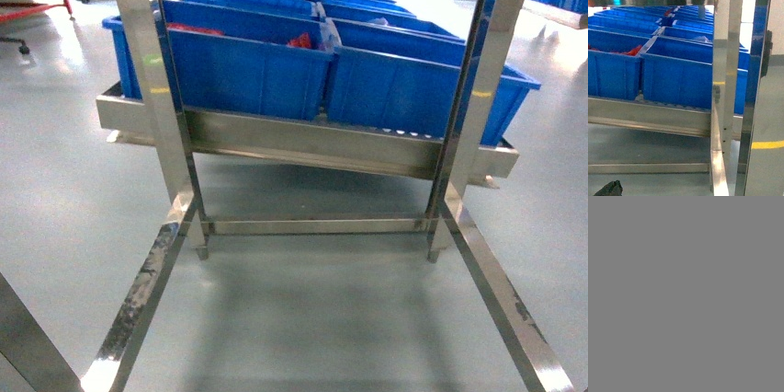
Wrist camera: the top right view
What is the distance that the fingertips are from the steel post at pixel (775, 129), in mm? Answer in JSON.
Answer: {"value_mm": 102}
